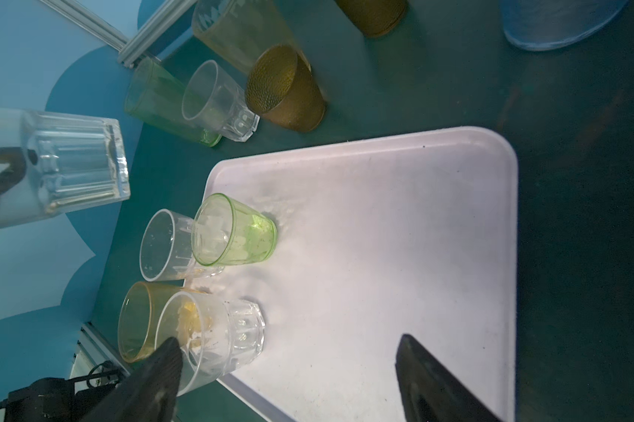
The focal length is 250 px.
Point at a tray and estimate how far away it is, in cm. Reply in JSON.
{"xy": [393, 213], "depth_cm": 23.1}
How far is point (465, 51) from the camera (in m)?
0.23
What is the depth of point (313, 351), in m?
0.25
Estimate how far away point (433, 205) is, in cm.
21.2
